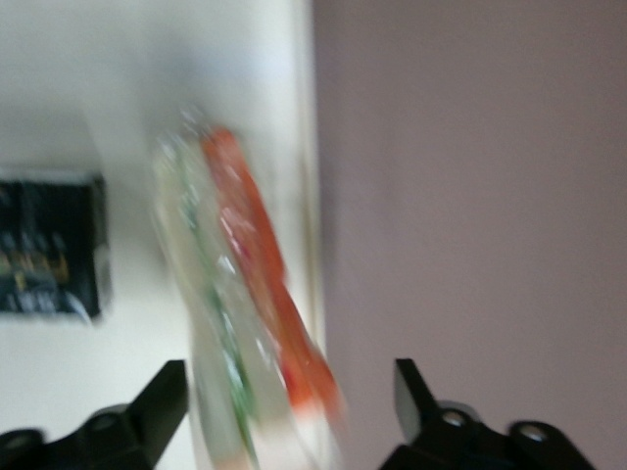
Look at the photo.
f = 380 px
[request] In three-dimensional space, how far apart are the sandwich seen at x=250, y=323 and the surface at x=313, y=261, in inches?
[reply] 3 in
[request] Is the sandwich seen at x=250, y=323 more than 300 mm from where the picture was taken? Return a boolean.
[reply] false
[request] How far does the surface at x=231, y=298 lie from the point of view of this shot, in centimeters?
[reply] 16 cm
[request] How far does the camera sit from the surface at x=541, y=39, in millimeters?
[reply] 221 mm
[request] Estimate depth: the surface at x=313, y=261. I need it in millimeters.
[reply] 232 mm
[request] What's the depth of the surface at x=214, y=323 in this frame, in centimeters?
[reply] 16 cm
